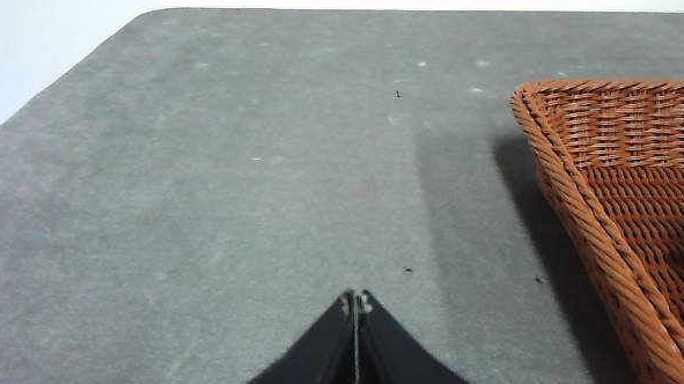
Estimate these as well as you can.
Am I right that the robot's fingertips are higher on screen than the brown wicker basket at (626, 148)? Nope.
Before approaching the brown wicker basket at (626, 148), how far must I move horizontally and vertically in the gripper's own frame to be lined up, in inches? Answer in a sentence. To center the brown wicker basket at (626, 148) on the tool axis, the gripper moves 7.6 inches right and 1.0 inches down.
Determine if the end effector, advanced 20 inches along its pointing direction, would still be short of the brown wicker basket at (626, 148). nope
